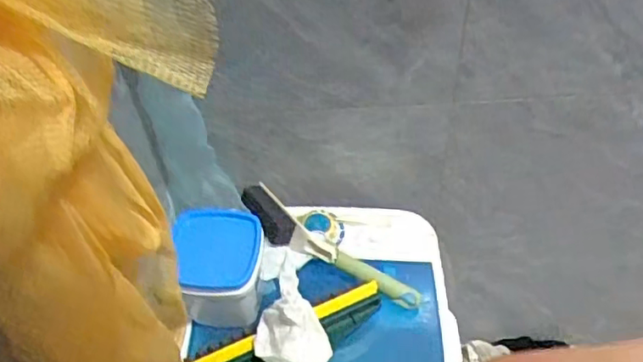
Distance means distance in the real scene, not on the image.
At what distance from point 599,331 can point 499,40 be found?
0.677 m

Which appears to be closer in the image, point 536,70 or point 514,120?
point 536,70

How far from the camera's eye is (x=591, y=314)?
1061 millimetres

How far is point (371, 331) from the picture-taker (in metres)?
0.653

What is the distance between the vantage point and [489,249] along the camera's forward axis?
928mm

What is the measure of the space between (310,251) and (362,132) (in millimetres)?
168

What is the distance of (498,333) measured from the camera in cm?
107.3

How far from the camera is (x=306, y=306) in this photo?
605 mm

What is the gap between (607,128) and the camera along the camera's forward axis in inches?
30.34

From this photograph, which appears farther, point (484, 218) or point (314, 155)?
point (484, 218)

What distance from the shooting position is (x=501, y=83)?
701 millimetres

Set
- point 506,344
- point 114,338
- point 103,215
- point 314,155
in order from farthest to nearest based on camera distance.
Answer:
1. point 506,344
2. point 314,155
3. point 114,338
4. point 103,215

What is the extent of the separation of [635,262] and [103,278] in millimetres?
924

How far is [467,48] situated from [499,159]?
0.200m

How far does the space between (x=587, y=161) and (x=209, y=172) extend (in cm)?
50.8

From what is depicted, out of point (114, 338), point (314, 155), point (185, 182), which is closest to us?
point (114, 338)

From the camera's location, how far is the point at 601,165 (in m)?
0.824

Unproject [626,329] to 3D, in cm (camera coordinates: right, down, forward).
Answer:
(55.3, 26.8, 108.0)

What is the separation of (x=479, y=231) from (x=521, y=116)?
20.8cm

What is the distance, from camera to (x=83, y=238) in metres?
0.281

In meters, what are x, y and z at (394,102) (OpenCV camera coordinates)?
(0.090, -0.096, 0.727)

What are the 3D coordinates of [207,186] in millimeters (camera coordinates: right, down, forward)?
(-140, 7, 729)

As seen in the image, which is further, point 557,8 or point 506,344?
point 506,344
